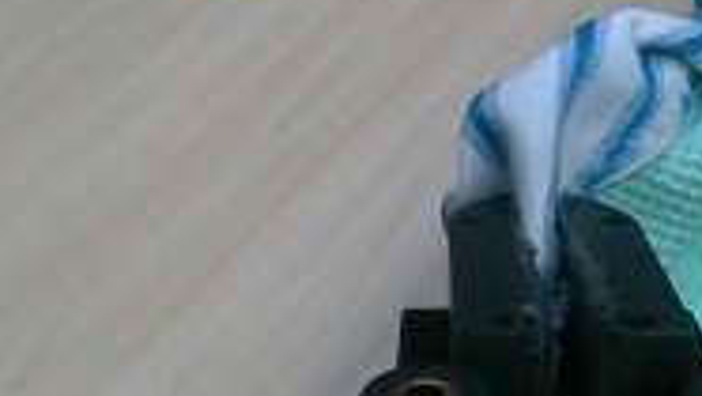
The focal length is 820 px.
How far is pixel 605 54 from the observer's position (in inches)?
3.86

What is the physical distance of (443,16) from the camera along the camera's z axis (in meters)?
0.27

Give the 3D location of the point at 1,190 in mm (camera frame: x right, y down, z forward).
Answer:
(-103, -2, 261)

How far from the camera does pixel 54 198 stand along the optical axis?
256 mm

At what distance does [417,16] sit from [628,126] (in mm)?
178

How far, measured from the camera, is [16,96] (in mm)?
286

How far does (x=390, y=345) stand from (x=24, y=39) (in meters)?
0.18

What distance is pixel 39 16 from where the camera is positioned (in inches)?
12.16

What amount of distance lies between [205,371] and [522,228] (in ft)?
0.45

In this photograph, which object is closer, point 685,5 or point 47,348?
point 47,348

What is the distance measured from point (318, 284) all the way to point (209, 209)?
4.4 cm

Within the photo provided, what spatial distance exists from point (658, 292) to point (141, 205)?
0.636ft

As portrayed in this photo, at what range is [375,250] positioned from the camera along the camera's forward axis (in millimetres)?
221

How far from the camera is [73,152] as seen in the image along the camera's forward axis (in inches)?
10.43

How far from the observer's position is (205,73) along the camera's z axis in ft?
0.90

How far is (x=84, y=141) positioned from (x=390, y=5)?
10.6 cm

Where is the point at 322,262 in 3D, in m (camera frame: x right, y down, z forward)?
(-0.007, 0.017, 0.222)

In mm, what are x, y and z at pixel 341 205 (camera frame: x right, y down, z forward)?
(-2, 2, 232)

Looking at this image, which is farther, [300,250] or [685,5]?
[685,5]

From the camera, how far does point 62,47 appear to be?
297mm
